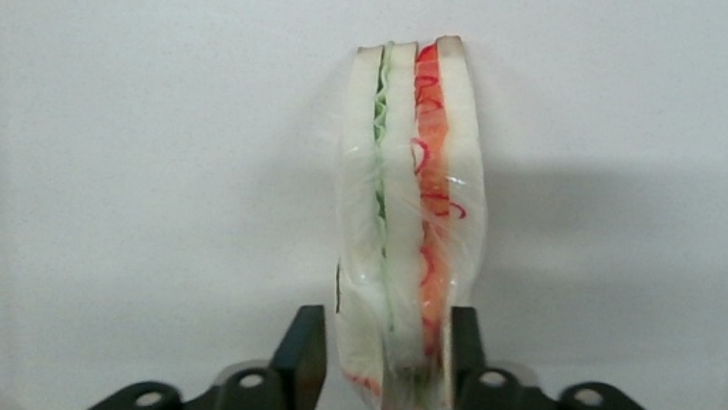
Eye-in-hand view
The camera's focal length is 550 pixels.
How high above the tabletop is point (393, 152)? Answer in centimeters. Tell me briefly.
Its height is 7.0 centimeters.
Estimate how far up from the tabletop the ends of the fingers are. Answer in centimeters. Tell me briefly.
The tips are 9.3 centimeters up.
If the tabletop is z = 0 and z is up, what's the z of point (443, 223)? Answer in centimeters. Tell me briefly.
It's 7.8 centimeters up.
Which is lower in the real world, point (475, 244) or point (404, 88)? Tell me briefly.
Point (404, 88) is lower.
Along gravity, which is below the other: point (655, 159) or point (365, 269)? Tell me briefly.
It's point (655, 159).
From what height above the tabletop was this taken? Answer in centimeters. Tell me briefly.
The camera is at 24.7 centimeters.
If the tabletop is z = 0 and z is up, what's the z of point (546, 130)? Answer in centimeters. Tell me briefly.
It's 0.0 centimeters up.
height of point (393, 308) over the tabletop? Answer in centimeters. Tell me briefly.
It's 8.7 centimeters up.
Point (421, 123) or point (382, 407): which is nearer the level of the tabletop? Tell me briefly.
It's point (421, 123).
